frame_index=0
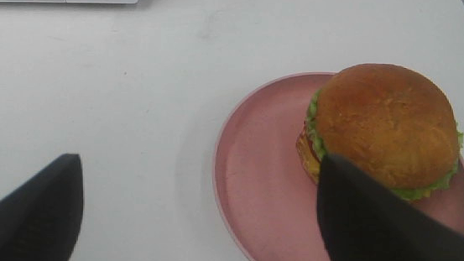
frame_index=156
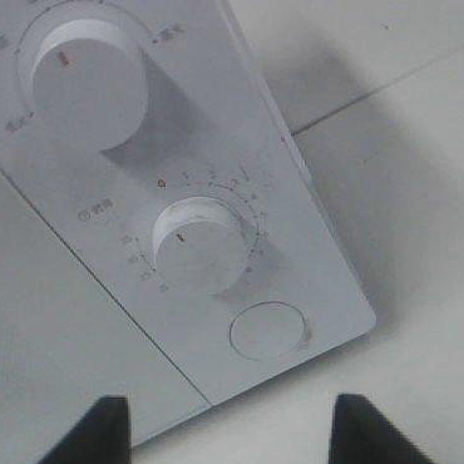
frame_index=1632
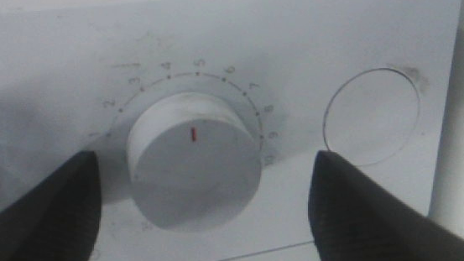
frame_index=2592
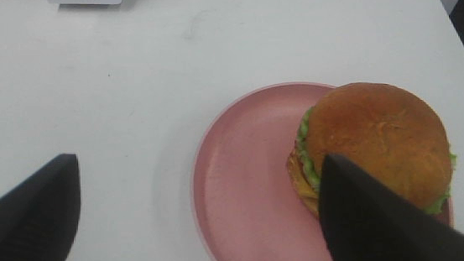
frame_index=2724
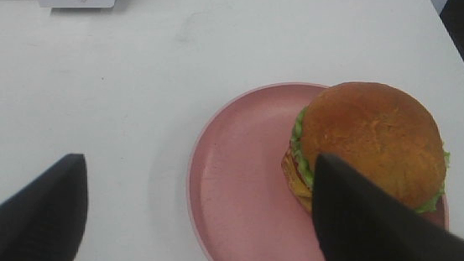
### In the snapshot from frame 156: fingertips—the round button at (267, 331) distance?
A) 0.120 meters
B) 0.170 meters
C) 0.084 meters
B

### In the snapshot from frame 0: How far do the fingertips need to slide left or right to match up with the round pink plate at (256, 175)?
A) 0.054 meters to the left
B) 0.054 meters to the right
B

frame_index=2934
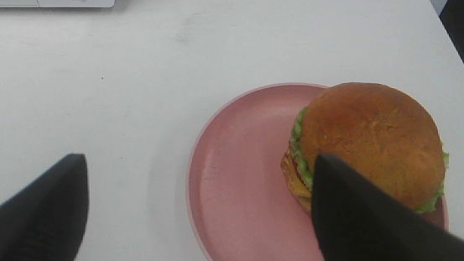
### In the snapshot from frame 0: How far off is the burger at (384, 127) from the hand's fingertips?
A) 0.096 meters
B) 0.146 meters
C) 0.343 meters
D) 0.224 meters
D

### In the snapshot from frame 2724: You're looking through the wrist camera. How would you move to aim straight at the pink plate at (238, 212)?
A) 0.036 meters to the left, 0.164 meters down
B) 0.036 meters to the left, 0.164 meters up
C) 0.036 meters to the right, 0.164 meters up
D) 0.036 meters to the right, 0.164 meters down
D

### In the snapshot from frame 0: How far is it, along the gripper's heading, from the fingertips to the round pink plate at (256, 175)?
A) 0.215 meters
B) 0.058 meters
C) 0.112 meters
A

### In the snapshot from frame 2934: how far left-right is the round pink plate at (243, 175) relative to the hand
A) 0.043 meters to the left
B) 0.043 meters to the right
B

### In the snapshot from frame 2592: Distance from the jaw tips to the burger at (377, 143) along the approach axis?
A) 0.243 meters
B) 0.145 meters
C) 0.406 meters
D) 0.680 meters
B

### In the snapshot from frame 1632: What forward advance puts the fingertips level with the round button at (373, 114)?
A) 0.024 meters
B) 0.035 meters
A

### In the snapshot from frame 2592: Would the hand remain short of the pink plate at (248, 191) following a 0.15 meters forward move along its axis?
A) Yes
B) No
A

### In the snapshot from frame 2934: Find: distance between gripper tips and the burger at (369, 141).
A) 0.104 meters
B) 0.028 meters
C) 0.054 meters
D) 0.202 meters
D

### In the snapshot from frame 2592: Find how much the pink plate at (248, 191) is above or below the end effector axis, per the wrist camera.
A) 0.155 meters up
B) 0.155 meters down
B

